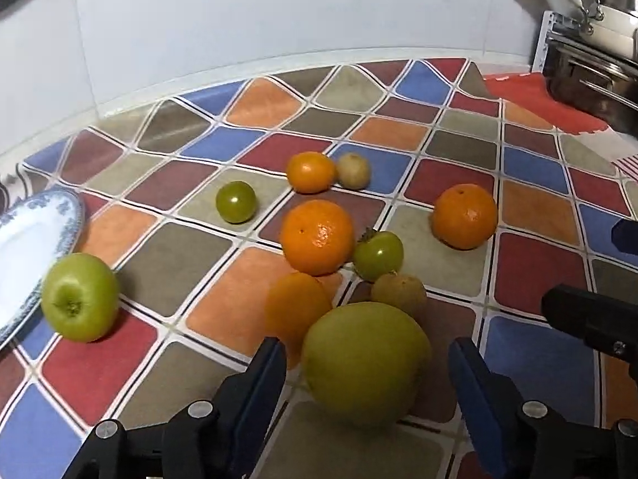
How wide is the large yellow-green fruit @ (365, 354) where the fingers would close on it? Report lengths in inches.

Looks like 1.7 in.

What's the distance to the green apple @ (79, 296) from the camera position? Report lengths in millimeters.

It's roughly 125 mm from the lens.

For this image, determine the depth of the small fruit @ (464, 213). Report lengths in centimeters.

About 19.3 cm from the camera.

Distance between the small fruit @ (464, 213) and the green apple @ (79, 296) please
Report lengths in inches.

8.6 in or so.

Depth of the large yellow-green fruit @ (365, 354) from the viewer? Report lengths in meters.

I'd estimate 0.111 m.

